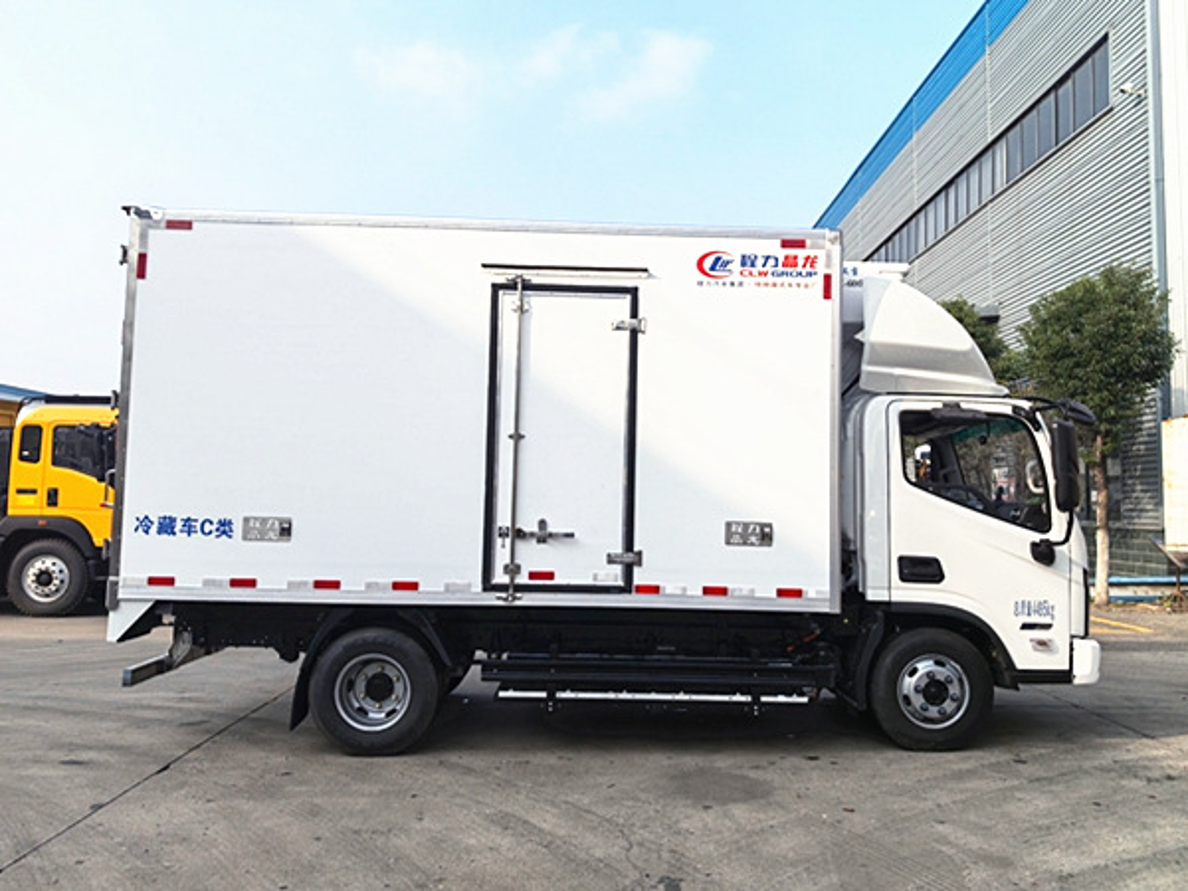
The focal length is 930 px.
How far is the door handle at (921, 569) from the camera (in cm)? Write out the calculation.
Edge pixels: (898, 570), (944, 572)
Physical size ≈ 28.2 cm
Size in the image = √((944 - 898)² + (572 - 570)²) = 46 px
Distance = focal length · physical size / size in the image = 930 · 28.2 / 46 = 570.1 cm
